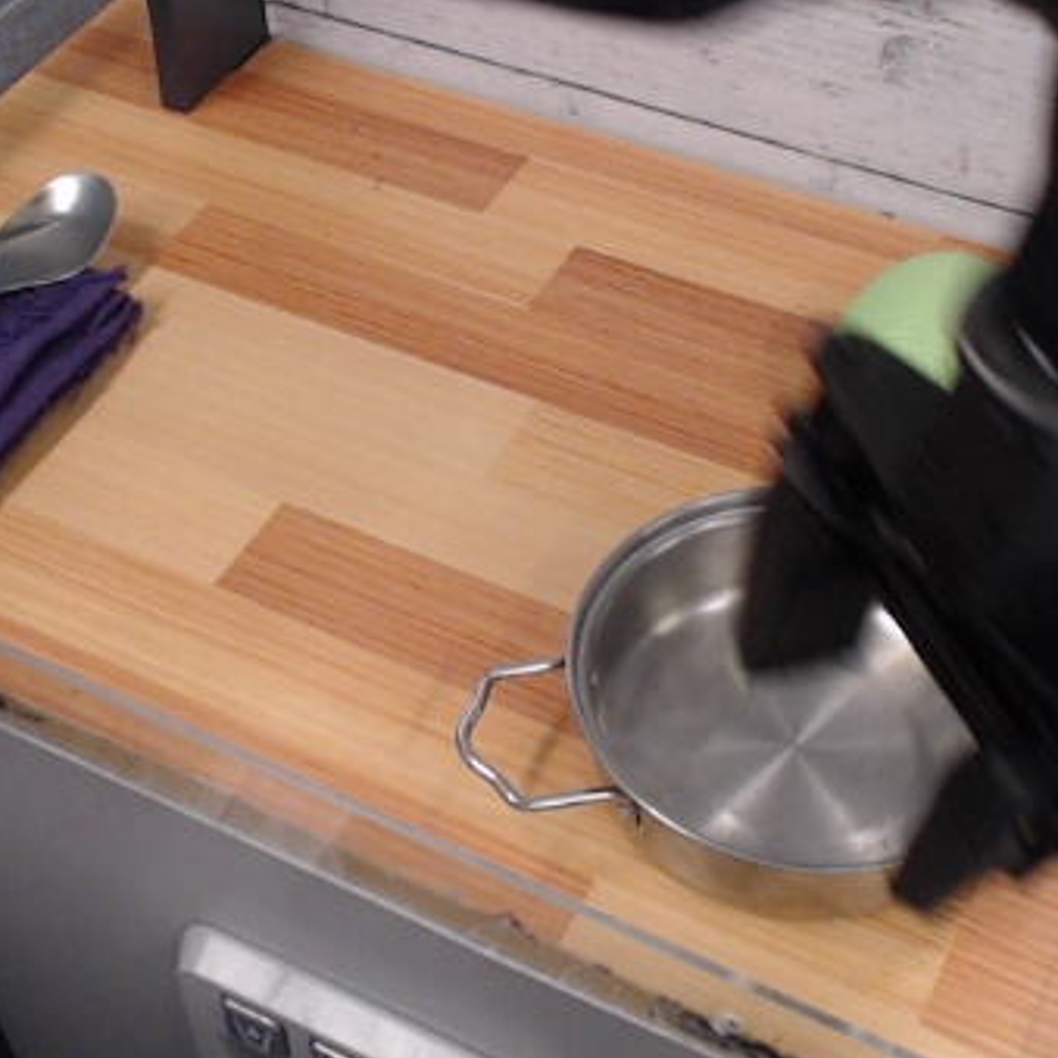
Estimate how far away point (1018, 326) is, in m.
0.276
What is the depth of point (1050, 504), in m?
0.280
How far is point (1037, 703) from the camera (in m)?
0.310
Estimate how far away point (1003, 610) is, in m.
0.299
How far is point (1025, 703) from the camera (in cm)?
31.0
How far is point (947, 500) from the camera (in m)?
0.301
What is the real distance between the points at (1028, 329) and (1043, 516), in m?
0.029
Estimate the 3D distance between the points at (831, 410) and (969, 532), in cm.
5.3
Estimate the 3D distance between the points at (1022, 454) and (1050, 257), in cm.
3.1
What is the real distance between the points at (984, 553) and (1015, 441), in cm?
2.1
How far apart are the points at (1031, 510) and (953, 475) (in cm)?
1.8
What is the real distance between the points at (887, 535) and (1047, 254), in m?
0.077
